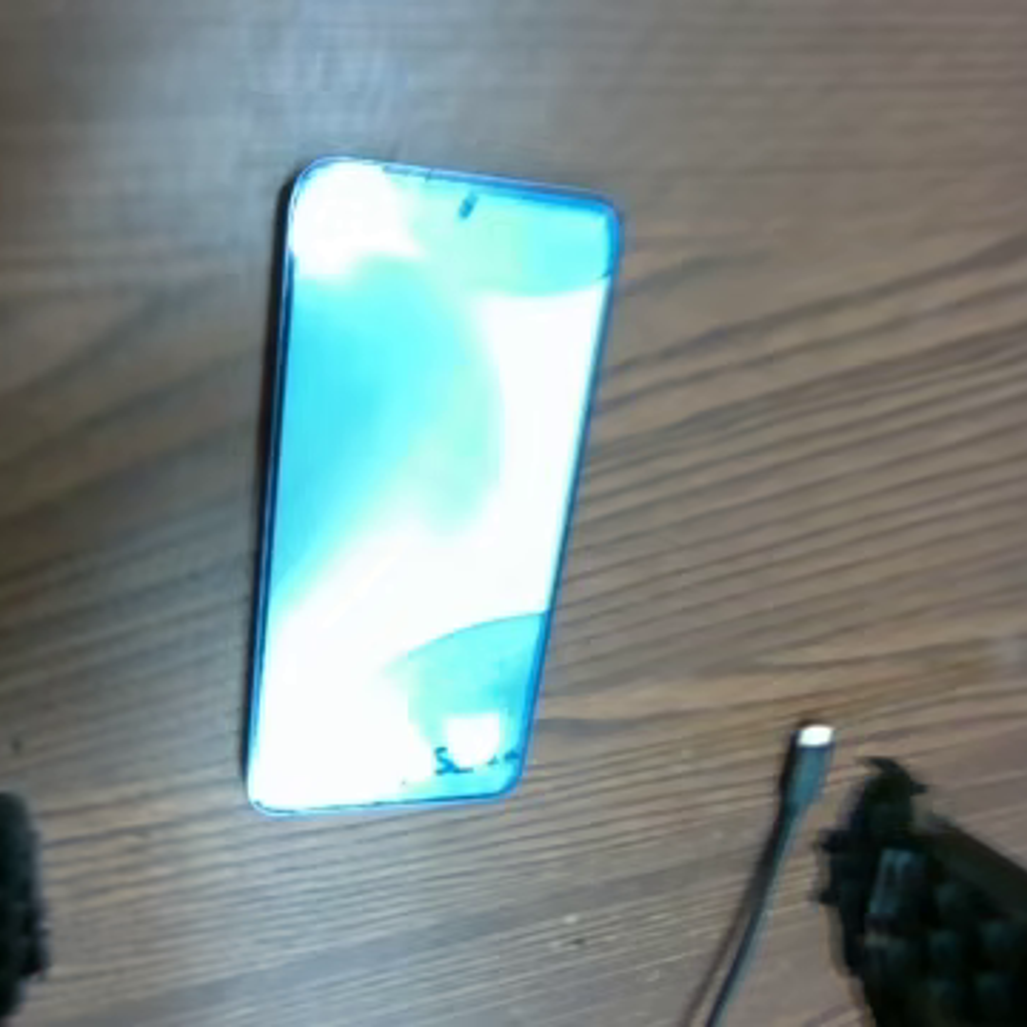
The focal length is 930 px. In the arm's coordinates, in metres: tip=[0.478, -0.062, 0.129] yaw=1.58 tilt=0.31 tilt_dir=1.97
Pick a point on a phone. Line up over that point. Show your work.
Phone: at (449, 266)
Spot straight below the gripper: (246, 481)
Gap right in the image ≈ 0.042 m
Gap up in the image ≈ 0.049 m
Image right, in the arm's axes = (cos(yaw), sin(yaw)) = (cos(1.58), sin(1.58)) = (-0.009, 1.000)
Image up, in the arm's axes = (-sin(yaw), cos(yaw)) = (-1.000, -0.009)
Move = gap right × image right + gap up × image up = 0.042 × (-0.009, 1.000) + 0.049 × (-1.000, -0.009) = (-0.049, 0.042) m
New position = tip + move = (0.478, -0.062) + (-0.049, 0.042) = (0.429, -0.020) m
Distance to move = √((-0.049)² + 0.042²) = 0.065 m
Lined up before moving (within 0.02 m)? 0.065 ≥ 0.02, so no
